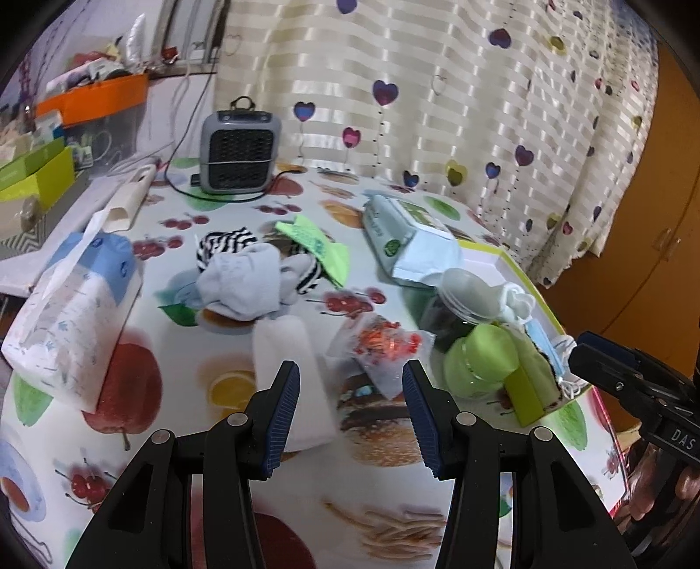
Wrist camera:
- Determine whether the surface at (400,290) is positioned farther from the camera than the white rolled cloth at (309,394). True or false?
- True.
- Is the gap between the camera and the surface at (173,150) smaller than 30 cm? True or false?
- False.
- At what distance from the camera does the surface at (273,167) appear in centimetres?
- 37.7 cm.
